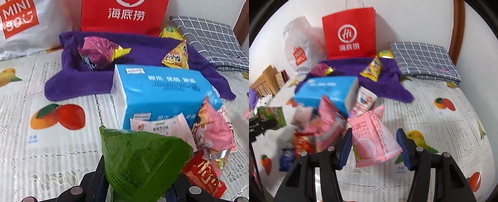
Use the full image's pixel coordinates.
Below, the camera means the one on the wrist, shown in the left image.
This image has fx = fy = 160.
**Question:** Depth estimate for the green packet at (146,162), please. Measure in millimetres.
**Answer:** 68mm

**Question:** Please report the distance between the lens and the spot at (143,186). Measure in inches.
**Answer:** 2.6in

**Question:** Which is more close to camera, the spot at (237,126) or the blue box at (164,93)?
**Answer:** the blue box at (164,93)

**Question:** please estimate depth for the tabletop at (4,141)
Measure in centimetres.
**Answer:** 17.6cm

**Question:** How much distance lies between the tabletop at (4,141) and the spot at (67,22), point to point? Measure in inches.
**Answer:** 12.6in

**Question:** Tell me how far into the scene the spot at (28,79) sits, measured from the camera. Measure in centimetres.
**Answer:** 27.7cm

